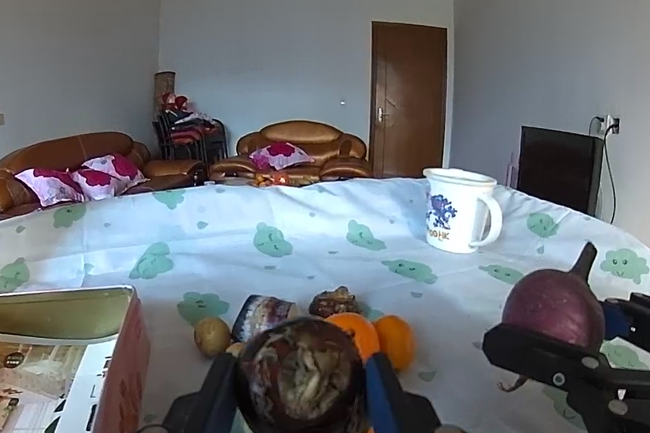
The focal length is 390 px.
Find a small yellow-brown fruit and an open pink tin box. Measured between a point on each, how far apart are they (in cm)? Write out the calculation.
Small yellow-brown fruit: at (212, 336), depth ≈ 25.1 cm
Open pink tin box: at (112, 383), depth ≈ 16.3 cm
Gap in the image plane ≈ 3.2 cm
Depth gap = 25.1 - 16.3 = 8.8 cm
Distance = √(gap in the image plane² + depth gap²) = √(3.2² + 8.8²) = 9.4 cm
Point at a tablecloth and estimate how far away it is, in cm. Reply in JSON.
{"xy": [313, 239], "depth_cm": 48.9}
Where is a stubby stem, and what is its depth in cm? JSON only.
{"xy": [585, 259], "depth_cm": 14.1}
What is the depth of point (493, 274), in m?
0.400
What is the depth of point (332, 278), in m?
0.383
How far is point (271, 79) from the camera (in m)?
4.062
